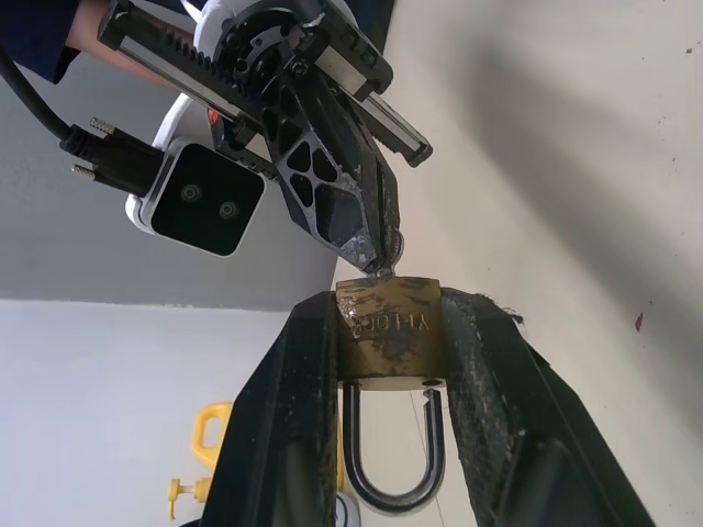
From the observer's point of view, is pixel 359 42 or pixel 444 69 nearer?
pixel 359 42

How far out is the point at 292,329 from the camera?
0.079m

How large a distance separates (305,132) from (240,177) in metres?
0.063

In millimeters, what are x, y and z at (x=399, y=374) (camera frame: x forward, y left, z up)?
(85, -9, -22)

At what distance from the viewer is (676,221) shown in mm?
147

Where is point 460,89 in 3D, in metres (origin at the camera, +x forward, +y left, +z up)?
(0.323, -0.082, 0.132)

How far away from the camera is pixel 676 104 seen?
0.151 m

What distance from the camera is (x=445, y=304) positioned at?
0.093 m

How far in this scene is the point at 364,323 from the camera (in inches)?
3.52

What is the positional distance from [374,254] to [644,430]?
0.127 metres

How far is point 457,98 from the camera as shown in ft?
1.076

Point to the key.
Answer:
(395, 251)

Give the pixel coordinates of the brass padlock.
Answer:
[390,331]

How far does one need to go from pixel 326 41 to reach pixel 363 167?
50 millimetres

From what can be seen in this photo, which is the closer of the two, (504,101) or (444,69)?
(504,101)

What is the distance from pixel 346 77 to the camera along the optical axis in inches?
5.45

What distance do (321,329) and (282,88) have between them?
3.24 inches

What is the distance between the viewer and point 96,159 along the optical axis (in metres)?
0.154

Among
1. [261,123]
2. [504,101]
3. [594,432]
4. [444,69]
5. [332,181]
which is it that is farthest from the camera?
[444,69]
